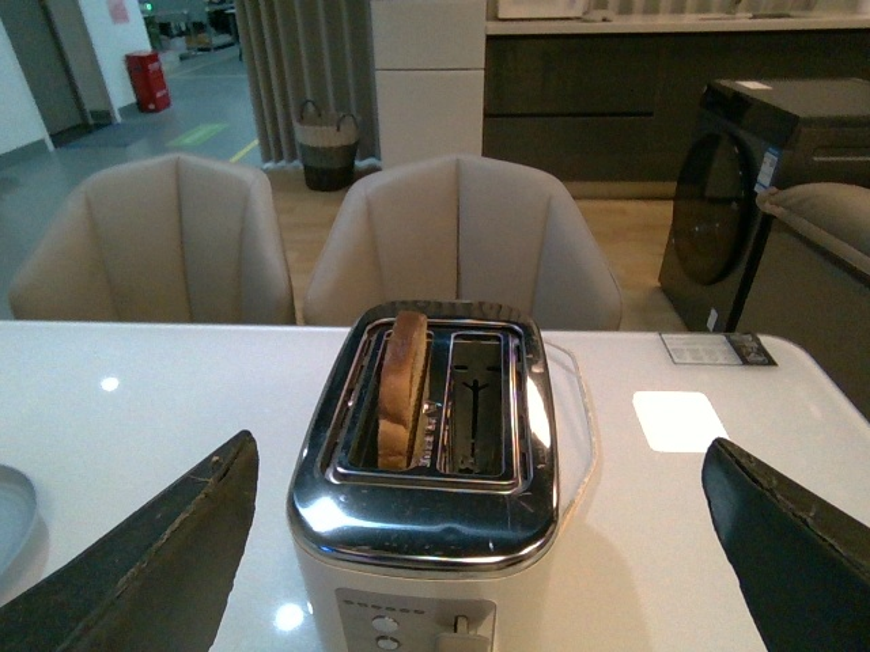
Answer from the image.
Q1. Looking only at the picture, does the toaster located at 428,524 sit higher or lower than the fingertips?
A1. lower

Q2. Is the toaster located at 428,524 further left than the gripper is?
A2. yes

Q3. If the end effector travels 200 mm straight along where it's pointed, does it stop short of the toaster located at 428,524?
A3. no

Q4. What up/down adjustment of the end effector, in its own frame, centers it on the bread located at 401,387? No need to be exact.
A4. down 111 mm

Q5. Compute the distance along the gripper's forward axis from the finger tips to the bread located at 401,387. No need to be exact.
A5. roughly 175 mm

